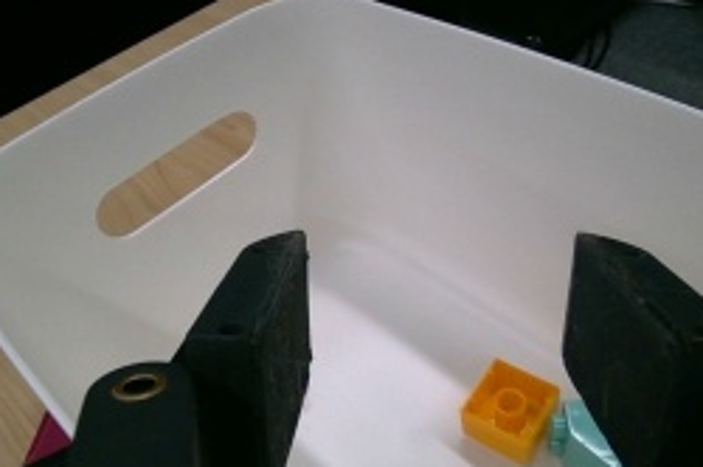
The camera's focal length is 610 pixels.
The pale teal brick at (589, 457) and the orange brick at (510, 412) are 42 mm apart.
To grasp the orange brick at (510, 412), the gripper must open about 36 mm.
